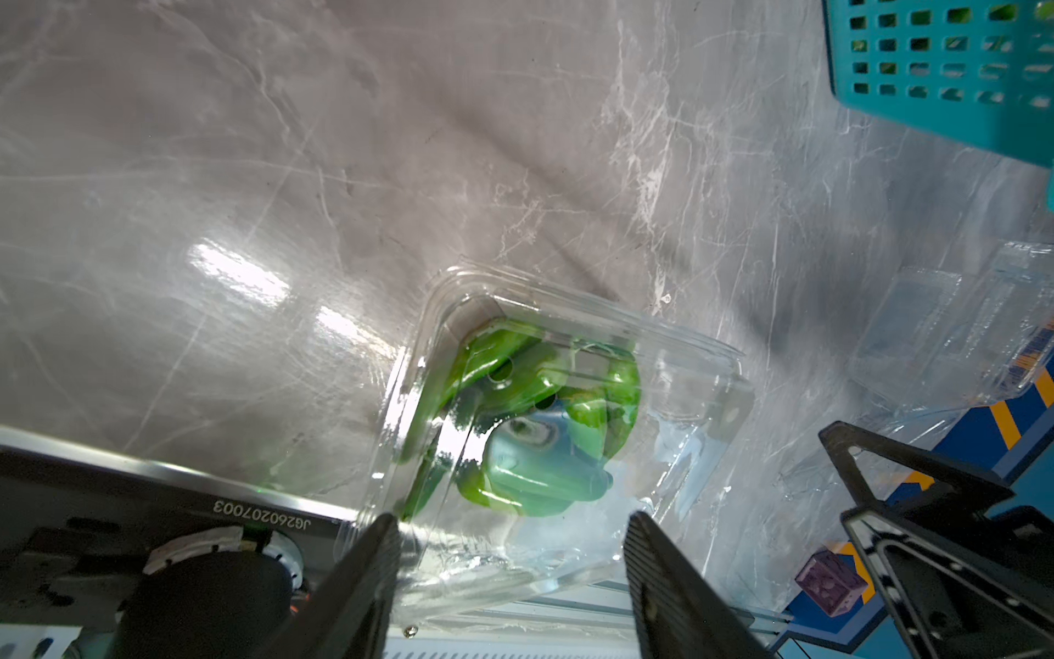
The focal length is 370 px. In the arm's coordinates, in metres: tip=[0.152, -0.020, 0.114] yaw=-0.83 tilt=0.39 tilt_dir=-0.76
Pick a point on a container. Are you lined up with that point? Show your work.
Container: pixel (565, 415)
Going straight down, the gripper lands at: (438, 349)
Offset right in the picture ~ 0.055 m
Offset up in the picture ~ -0.032 m
Picture right, in the arm's axes = (cos(yaw), sin(yaw)) = (cos(-0.83), sin(-0.83)) = (0.675, -0.738)
Picture up, in the arm's axes = (-sin(yaw), cos(yaw)) = (0.738, 0.675)
Move = offset right * picture right + offset up * picture up = 0.055 * (0.675, -0.738) + (-0.032) * (0.738, 0.675) = (0.014, -0.062) m
Target = tip + move = (0.152, -0.020) + (0.014, -0.062) = (0.166, -0.082) m
Distance to move = sqrt(0.014**2 + (-0.062)**2) = 0.064 m
Lined up (within 0.02 m)? 0.064 >= 0.02, so no
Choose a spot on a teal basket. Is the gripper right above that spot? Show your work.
Teal basket: pixel (946, 67)
Going straight down, the gripper lands at: (438, 349)
Offset right in the picture ~ 0.225 m
Offset up in the picture ~ 0.111 m
Picture right, in the arm's axes = (cos(yaw), sin(yaw)) = (cos(-0.83), sin(-0.83)) = (0.675, -0.738)
Picture up, in the arm's axes = (-sin(yaw), cos(yaw)) = (0.738, 0.675)
Move = offset right * picture right + offset up * picture up = 0.225 * (0.675, -0.738) + 0.111 * (0.738, 0.675) = (0.234, -0.091) m
Target = tip + move = (0.152, -0.020) + (0.234, -0.091) = (0.386, -0.111) m
Distance to move = sqrt(0.234**2 + (-0.091)**2) = 0.251 m
Lined up (within 0.02 m)? 0.251 >= 0.02, so no
